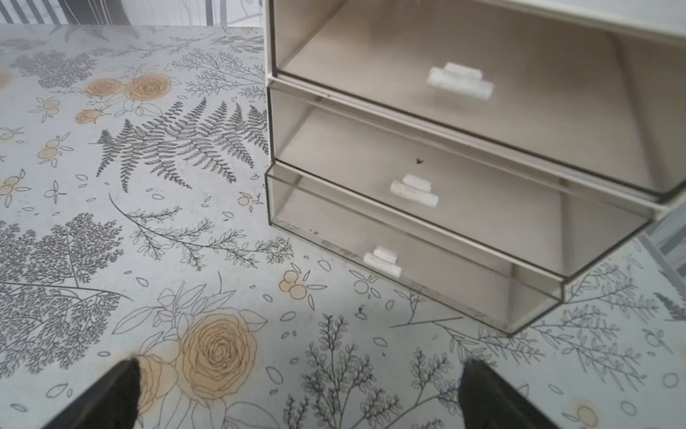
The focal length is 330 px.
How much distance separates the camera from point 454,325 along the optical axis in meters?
0.193

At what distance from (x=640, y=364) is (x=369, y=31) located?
0.211 meters

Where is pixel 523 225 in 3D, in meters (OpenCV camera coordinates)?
(0.070, 0.004, 0.142)

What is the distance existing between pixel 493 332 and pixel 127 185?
0.243 m

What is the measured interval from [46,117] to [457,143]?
0.311 metres

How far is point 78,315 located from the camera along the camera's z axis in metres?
0.162

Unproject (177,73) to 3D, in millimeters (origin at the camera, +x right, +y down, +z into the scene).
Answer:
(-162, -128, 296)

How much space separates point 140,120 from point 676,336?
37.5cm

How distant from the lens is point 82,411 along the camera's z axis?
2.70 inches

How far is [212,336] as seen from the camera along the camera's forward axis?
0.169 m

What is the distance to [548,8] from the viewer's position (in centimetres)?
9.4

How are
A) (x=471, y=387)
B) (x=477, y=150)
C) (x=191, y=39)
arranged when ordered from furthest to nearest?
(x=191, y=39)
(x=477, y=150)
(x=471, y=387)

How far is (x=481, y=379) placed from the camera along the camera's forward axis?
0.310 feet

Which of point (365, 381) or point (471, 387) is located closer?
point (471, 387)

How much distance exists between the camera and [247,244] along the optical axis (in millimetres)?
202

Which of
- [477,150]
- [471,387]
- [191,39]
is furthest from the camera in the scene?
[191,39]

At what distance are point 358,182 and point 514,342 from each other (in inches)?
4.59

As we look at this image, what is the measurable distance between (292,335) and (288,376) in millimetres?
18

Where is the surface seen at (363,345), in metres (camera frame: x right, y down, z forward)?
(0.009, 0.063, 0.179)

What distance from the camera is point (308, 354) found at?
17.2 centimetres

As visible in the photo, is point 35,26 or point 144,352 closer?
point 144,352

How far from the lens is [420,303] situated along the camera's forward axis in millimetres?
198

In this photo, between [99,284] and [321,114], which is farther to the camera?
[99,284]
